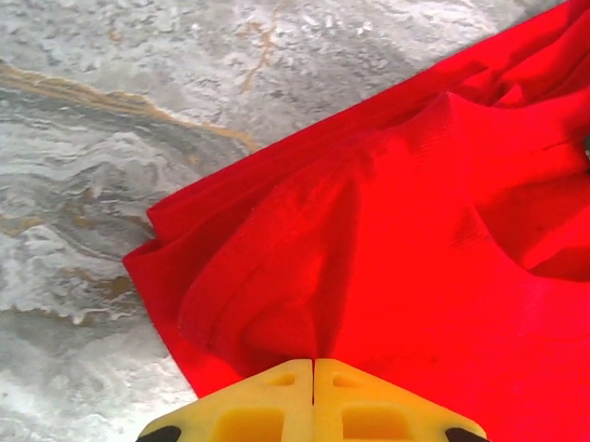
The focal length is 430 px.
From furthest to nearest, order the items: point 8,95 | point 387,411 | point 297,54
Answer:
point 297,54
point 8,95
point 387,411

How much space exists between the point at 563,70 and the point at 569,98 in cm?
2.4

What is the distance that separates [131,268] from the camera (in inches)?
4.32

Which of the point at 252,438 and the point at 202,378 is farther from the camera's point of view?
the point at 202,378

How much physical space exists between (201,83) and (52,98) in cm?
3.7

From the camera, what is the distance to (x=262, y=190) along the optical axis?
11.7cm

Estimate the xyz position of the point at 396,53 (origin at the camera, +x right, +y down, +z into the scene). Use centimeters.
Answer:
(3.4, -5.6, 14.0)

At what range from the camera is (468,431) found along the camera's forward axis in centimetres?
6.1

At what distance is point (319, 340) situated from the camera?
10.7 centimetres

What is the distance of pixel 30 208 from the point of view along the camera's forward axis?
10.4 cm

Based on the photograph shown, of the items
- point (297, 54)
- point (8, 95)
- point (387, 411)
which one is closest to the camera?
point (387, 411)

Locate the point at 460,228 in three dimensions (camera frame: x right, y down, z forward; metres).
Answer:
(0.046, 0.002, 0.115)

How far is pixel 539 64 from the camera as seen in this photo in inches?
5.87

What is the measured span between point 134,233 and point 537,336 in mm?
127

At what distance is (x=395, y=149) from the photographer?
109 mm

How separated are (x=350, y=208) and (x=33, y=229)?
0.08 metres

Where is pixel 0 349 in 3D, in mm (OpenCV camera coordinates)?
(-71, 31, 103)

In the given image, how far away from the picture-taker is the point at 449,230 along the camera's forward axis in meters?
0.12

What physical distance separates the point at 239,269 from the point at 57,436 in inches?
2.54

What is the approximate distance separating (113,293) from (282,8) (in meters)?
0.09

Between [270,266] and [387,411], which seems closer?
[387,411]

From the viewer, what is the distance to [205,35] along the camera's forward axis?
0.12 m

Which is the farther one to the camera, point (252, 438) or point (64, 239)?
point (64, 239)
